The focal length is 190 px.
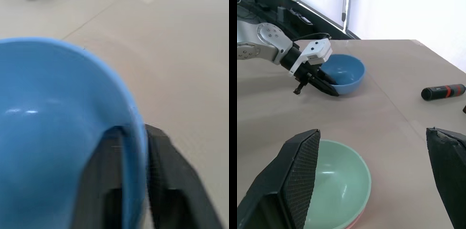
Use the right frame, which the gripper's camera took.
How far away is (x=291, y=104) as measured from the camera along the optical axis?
1.390ft

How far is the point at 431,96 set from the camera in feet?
1.63

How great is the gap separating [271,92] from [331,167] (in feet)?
0.82

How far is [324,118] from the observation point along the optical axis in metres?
0.41

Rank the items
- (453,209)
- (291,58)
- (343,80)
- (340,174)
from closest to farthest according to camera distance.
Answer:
(453,209) < (340,174) < (291,58) < (343,80)

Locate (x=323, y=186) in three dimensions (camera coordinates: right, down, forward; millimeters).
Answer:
(-44, 111, 293)

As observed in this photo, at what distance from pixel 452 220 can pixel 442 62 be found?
78.0 centimetres

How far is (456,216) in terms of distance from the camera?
0.07 meters

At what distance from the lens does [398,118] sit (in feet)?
1.46

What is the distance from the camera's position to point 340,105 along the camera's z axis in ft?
1.47

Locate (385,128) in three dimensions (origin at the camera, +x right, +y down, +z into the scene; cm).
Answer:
(7.6, 3.1, 41.4)

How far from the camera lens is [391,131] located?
40.8 centimetres

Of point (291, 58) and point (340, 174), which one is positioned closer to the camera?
point (340, 174)

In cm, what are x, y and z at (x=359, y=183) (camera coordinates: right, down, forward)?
(1.2, 10.2, 27.8)

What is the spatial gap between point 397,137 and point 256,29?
35.0 cm

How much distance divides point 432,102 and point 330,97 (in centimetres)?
28.3

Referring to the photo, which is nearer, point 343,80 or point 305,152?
point 305,152

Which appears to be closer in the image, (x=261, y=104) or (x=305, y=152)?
(x=305, y=152)

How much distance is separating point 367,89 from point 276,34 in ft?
0.83

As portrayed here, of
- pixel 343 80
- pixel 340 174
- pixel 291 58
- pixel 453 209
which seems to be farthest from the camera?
pixel 343 80

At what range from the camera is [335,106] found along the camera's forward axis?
0.44 metres

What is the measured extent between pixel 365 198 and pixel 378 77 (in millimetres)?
406

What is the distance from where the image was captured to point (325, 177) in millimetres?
300
